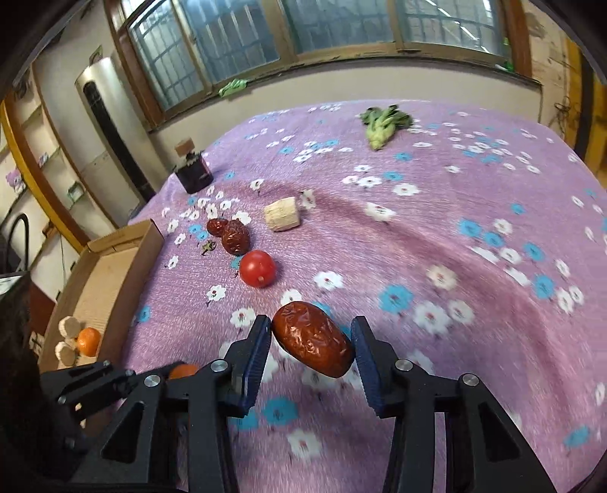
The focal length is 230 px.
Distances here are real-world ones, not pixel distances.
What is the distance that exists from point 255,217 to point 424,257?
17.7 centimetres

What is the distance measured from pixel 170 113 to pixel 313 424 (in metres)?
2.22

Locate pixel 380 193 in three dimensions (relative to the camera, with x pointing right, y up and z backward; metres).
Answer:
(0.074, 0.072, -0.230)

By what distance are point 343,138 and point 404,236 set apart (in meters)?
0.26

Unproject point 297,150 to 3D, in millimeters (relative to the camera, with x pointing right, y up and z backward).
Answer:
(-20, 184, -356)

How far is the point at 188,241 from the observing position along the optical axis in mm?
267

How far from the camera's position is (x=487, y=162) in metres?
0.23

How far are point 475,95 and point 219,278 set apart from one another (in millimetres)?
1309

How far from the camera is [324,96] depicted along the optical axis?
3.356 ft

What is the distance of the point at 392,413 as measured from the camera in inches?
2.51

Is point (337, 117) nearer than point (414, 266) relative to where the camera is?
No

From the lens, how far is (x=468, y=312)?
0.13 m

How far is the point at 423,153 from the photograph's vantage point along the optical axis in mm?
269

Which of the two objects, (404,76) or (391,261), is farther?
(404,76)

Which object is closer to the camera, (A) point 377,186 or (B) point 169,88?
(A) point 377,186

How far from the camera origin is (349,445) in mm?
102

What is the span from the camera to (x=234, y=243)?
8.35 inches

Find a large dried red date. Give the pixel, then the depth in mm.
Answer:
(313, 339), 105 mm
